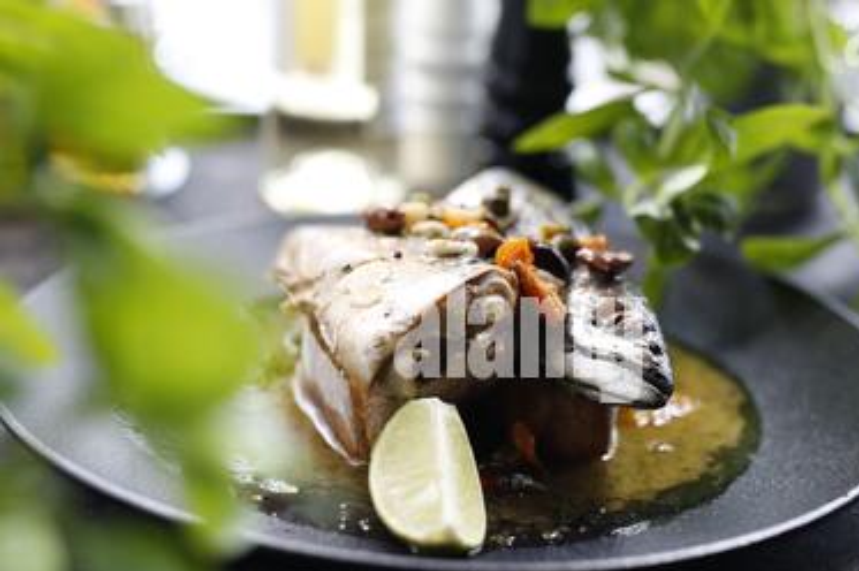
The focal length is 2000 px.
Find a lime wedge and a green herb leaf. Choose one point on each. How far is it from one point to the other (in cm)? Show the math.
Lime wedge: pixel (429, 477), depth ≈ 59.9 cm
Green herb leaf: pixel (572, 127), depth ≈ 75.4 cm
Offset across the image ≈ 13.2 cm
Depth offset = 75.4 − 59.9 = 15.5 cm
Straight-line distance = √(offset across the image² + depth offset²) = √(13.2² + 15.5²) = 20.4 cm
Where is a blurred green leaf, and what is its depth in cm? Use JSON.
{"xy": [155, 318], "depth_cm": 37.1}
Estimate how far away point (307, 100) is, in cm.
87.0
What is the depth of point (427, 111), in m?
0.92
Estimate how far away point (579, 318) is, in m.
0.65
